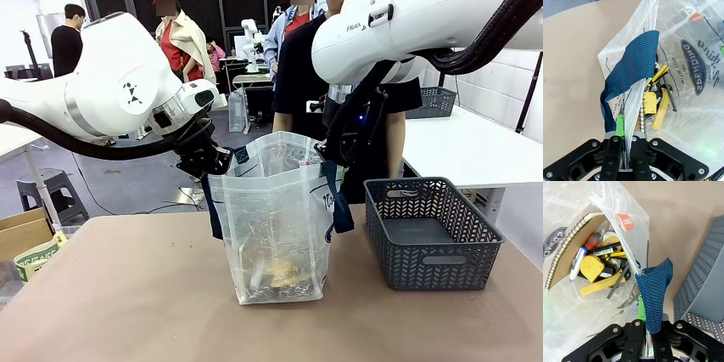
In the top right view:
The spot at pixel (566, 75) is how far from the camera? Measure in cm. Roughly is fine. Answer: About 36 cm.
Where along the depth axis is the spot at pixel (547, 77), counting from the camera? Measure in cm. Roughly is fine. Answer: About 34 cm.
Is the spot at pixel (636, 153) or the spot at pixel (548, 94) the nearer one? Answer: The spot at pixel (636, 153).
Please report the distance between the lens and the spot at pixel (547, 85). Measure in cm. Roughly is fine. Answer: About 34 cm.
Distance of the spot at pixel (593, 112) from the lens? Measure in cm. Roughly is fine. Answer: About 38 cm.
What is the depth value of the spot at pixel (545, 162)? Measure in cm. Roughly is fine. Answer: About 32 cm.
